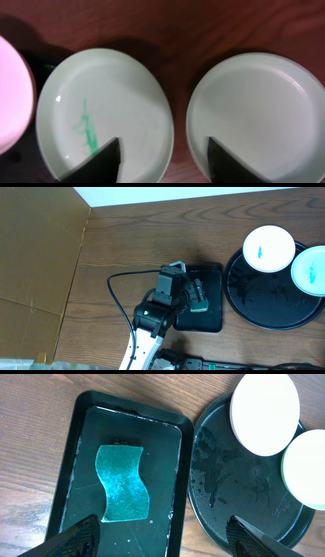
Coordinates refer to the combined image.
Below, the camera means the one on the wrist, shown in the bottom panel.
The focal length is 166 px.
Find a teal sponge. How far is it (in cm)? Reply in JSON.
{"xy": [122, 483], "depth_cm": 24.9}
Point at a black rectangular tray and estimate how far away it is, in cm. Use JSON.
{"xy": [173, 476], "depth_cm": 30.1}
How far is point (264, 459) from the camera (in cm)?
37.5
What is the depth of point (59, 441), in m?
0.251
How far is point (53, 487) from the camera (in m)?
0.244
